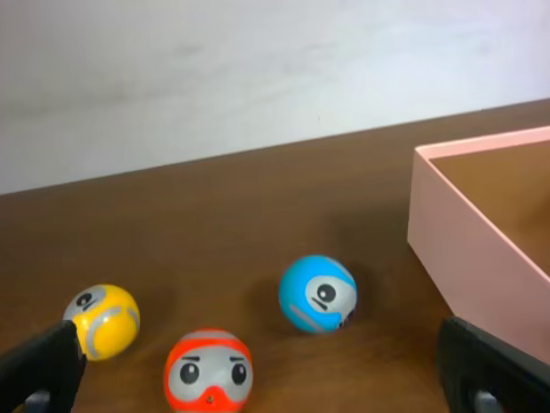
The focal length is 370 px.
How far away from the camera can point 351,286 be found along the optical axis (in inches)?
10.69

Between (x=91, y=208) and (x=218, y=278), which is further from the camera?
(x=91, y=208)

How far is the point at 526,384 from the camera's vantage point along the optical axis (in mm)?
66

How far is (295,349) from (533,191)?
0.27m

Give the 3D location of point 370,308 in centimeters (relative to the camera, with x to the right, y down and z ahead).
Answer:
(8.0, 8.5, 31.3)

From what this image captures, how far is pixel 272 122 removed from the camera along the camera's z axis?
23.50 inches

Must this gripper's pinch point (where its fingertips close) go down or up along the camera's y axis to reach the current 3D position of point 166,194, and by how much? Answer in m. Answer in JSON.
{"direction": "up", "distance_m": 0.051}

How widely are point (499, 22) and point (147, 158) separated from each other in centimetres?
57.9

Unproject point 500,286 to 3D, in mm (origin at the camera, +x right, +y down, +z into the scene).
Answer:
(133, 47, 223)

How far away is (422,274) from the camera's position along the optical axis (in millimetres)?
337

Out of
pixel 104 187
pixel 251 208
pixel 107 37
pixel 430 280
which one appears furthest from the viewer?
pixel 104 187

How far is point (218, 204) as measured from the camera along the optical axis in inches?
19.00

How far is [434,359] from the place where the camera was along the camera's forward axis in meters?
0.27

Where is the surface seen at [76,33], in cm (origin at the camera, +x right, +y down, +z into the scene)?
(-27.5, -23.8, 50.1)

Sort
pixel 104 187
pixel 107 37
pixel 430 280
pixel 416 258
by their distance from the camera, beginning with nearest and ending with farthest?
pixel 430 280
pixel 416 258
pixel 107 37
pixel 104 187

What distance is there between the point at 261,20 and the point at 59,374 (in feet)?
1.75

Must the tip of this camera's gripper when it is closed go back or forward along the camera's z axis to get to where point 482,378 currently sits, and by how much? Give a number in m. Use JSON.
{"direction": "back", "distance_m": 0.018}

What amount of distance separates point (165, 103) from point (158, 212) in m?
0.18

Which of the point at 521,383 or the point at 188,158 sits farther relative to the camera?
the point at 188,158

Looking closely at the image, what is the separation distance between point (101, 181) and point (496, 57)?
655 mm

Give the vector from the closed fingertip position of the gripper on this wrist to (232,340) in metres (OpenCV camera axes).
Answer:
(-0.024, 0.052, 0.143)

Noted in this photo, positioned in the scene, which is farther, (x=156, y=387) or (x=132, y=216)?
(x=132, y=216)

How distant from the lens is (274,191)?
1.624 feet

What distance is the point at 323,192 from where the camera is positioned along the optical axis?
18.74 inches

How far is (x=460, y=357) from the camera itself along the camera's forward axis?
86 mm

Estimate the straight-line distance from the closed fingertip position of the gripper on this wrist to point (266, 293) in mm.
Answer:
251

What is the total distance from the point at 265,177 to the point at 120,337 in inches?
12.02
